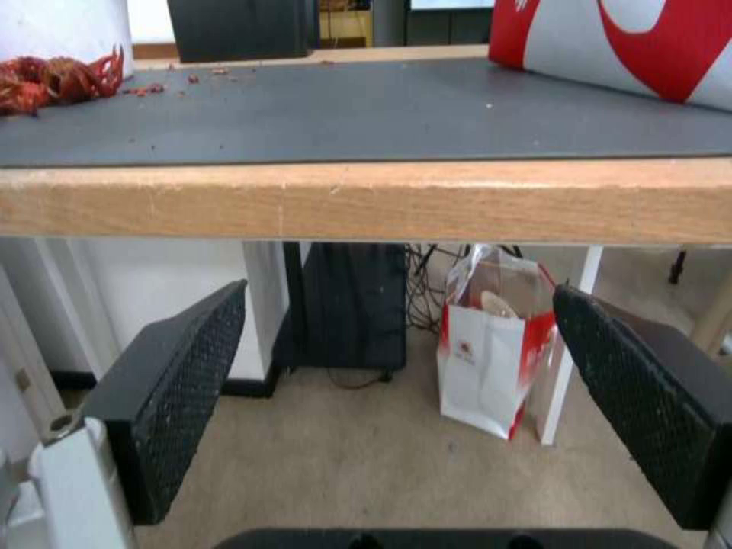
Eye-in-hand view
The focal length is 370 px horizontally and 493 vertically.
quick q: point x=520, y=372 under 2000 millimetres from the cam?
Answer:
yes
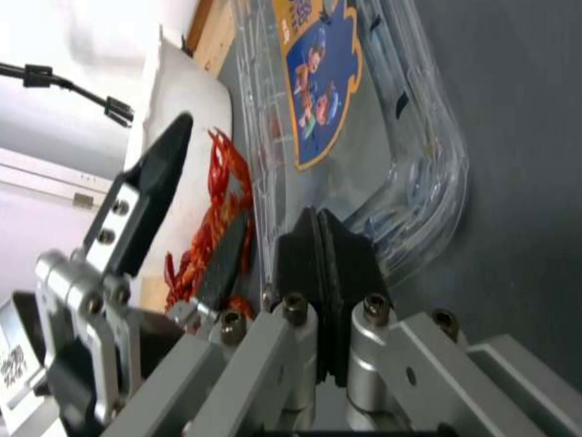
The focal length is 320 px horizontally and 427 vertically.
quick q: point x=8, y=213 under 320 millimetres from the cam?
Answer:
no
